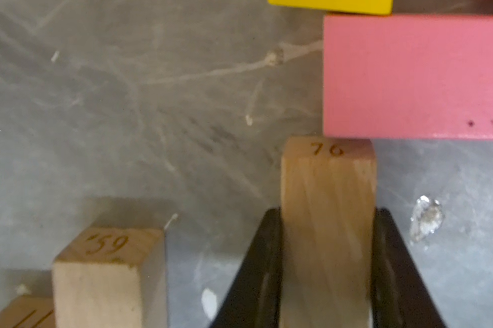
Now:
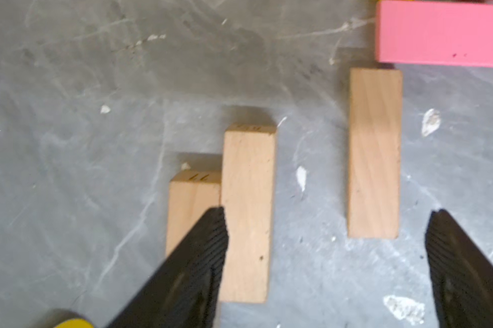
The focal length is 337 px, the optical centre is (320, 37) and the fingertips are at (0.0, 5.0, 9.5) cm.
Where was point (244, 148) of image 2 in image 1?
[88, 289]
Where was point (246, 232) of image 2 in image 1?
out of view
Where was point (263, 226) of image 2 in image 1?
out of view
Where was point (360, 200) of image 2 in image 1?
out of view
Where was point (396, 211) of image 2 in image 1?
out of view
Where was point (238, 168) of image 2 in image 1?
[82, 321]
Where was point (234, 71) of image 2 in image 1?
[83, 140]
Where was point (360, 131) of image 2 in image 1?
[298, 261]
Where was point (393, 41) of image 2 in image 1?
[353, 98]
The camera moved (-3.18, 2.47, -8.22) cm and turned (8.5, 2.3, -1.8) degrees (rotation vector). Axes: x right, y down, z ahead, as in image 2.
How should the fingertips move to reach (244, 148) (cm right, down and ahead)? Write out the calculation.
Same point in image 1: (88, 289)
Lens distortion: small
With the camera's turn undone = (88, 289) rotated by (-8.5, -2.3, 1.8) degrees = (23, 379)
Parallax in y = 379 - 148 = 231 px
Pixels from centre = 379 - 37 = 342 px
Depth = (focal length * move down - pixels from centre * move ahead) / parallax = (337 * 2.47 - 342 * (-8.22)) / 231 = (832.39 - (-2811.24)) / 231 = 3643.63 / 231 = 15.8 cm
Right of the camera ≈ -3.6 cm
Down from the camera ≈ 4.9 cm
Offset = (right, down, depth) - fingertips = (-3.6, 4.9, 15.8) - (0.0, 5.0, 9.5) = (-3.6, -0.1, 6.3) cm
If I closed now, would that point be between the fingertips? no
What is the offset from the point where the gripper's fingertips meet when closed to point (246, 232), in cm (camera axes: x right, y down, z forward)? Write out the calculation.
Same point in image 1: out of view, so can't triangulate
Depth by eye ≈ 16.0 cm
Right of the camera ≈ -3.5 cm
Down from the camera ≈ 8.7 cm
Offset = (right, down, depth) - fingertips = (-3.5, 8.7, 16.0) - (0.0, 5.0, 9.5) = (-3.5, 3.7, 6.5) cm
If I closed now, would that point be between the fingertips? no
